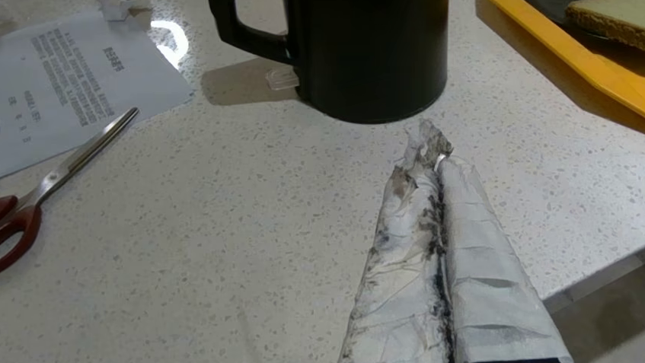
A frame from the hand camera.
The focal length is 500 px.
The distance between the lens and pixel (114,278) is 356mm.
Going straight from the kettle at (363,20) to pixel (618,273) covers 257mm.
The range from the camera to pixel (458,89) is 444mm.
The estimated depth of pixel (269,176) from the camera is 401mm.
